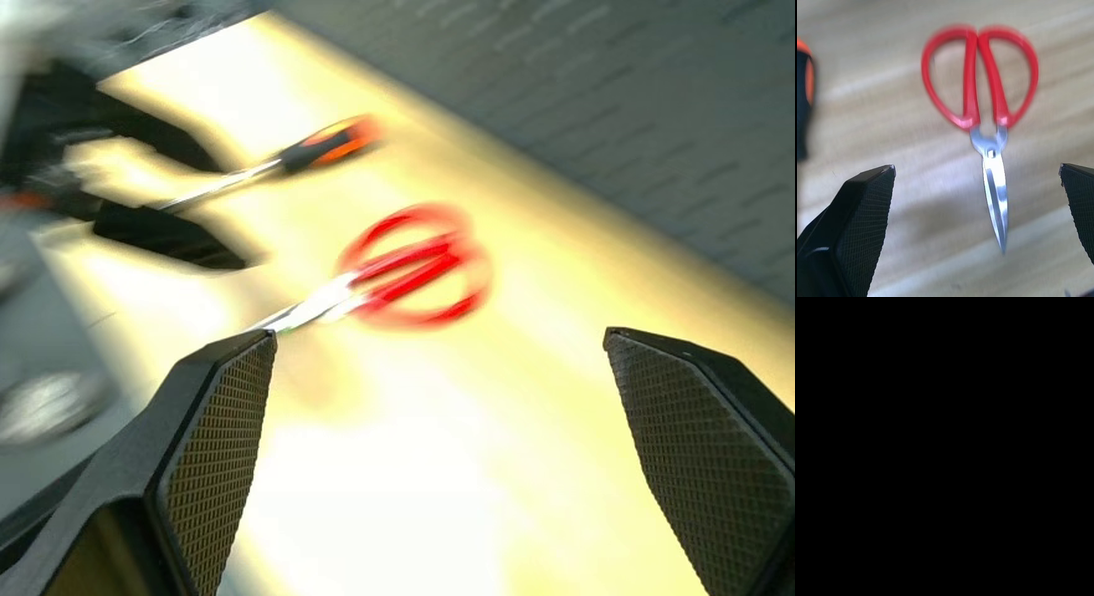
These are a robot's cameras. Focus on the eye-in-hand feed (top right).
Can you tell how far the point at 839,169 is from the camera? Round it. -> Its depth is about 7 inches.
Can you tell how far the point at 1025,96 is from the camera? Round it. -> Its depth is about 7 inches.
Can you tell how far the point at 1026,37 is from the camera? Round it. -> Its depth is about 8 inches.
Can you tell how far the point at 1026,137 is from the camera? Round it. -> Its depth is about 7 inches.
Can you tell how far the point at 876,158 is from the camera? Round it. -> Its depth is about 7 inches.
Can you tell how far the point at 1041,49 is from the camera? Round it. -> Its depth is about 7 inches.
